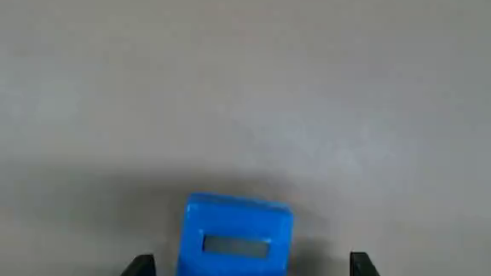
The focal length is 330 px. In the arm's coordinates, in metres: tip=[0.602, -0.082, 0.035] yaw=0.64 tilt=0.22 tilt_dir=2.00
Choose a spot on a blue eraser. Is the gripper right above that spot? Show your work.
Blue eraser: pixel (228, 269)
Spot straight below the gripper: (255, 255)
Gap right in the picture ~ -0.013 m
Gap up in the picture ~ -0.004 m
Picture right, in the arm's axes = (cos(yaw), sin(yaw)) = (cos(0.64), sin(0.64)) = (0.802, 0.597)
Picture up, in the arm's axes = (-sin(yaw), cos(yaw)) = (-0.597, 0.802)
Move = gap right * picture right + gap up * picture up = -0.013 * (0.802, 0.597) + (-0.004) * (-0.597, 0.802) = (-0.008, -0.011) m
New position = tip + move = (0.602, -0.082) + (-0.008, -0.011) = (0.594, -0.093) m
Distance to move = sqrt((-0.008)**2 + (-0.011)**2) = 0.014 m
Lined up (within 0.02 m)? 0.014 < 0.02, so yes
